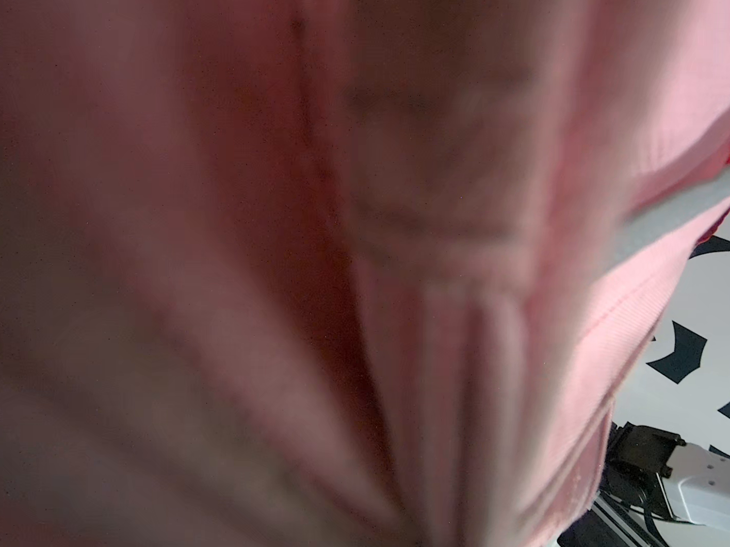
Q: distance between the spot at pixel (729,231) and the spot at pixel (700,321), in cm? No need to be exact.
About 16 centimetres
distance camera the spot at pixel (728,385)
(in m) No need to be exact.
About 0.54 metres
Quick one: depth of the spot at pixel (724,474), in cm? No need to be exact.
About 32 centimetres
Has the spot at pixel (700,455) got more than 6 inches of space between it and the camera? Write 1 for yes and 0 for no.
1
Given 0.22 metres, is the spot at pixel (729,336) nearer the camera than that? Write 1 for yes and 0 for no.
0
